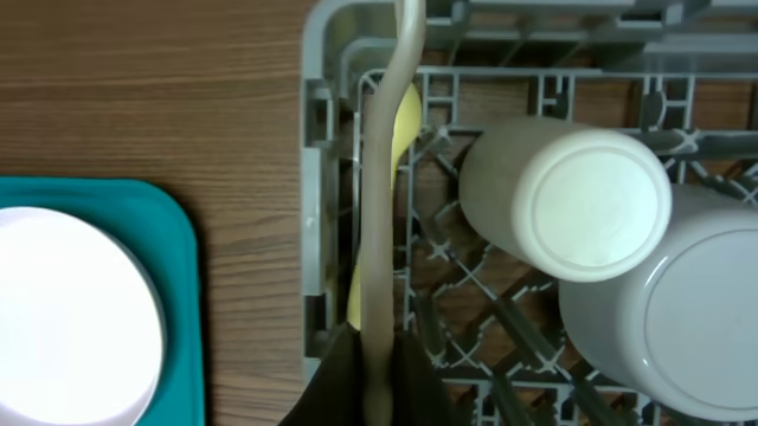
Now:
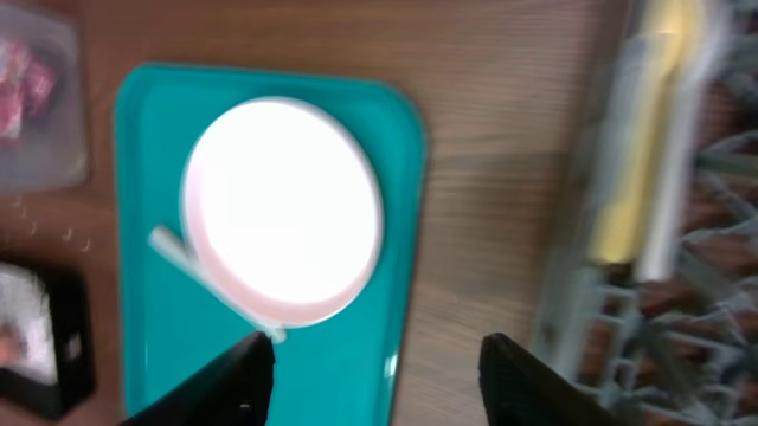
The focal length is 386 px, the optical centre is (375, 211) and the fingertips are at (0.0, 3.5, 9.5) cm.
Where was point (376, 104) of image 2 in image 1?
[142, 201]
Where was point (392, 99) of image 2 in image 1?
[159, 196]
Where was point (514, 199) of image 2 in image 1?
[292, 276]
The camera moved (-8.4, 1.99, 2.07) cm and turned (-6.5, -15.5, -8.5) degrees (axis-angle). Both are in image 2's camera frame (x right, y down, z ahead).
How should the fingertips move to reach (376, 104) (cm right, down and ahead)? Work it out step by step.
Same point in image 1: (142, 201)
Lens distortion: small
With the camera's turn undone = (142, 201) rotated by (6.5, 15.5, 8.5) degrees = (271, 136)
Parallax in x = 271 - 376 = -105 px
Pixels from centre = 271 - 375 = -104 px
Depth = (focal length * move right - pixels from centre * move ahead) / parallax = (386 * (-8.4) - (-104) * 2.07) / (-105) = (-3242.4 - (-215.28)) / (-105) = -3027.12 / (-105) = 28.8 cm
Right of the camera = (x - centre x) * depth / focal length = (376 - 375) * 28.8 / 386 = 0.1 cm
Down from the camera = (y - centre y) * depth / focal length = (104 - 211) * 28.8 / 386 = -8.0 cm
Offset = (right, down, depth) - fingertips = (0.1, -8.0, 28.8) - (0.0, 3.5, 9.5) = (0.1, -11.5, 19.3) cm
Would closing now pinch that exact spot? no
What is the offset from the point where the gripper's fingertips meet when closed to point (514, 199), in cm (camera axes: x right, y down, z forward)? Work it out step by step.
Same point in image 1: (292, 276)
Lens distortion: small
With the camera's turn undone = (292, 276) rotated by (6.5, 15.5, 8.5) degrees = (393, 226)
Parallax in x = 393 - 514 = -121 px
Pixels from centre = 393 - 375 = 18 px
Depth = (focal length * move right - pixels from centre * move ahead) / parallax = (386 * (-8.4) - 18 * 2.07) / (-121) = (-3242.4 - 37.26) / (-121) = -3279.66 / (-121) = 27.1 cm
Right of the camera = (x - centre x) * depth / focal length = (514 - 375) * 27.1 / 386 = 9.8 cm
Down from the camera = (y - centre y) * depth / focal length = (199 - 211) * 27.1 / 386 = -0.8 cm
Offset = (right, down, depth) - fingertips = (9.8, -0.8, 27.1) - (0.0, 3.5, 9.5) = (9.8, -4.3, 17.6) cm
Would closing now pinch that exact spot? no
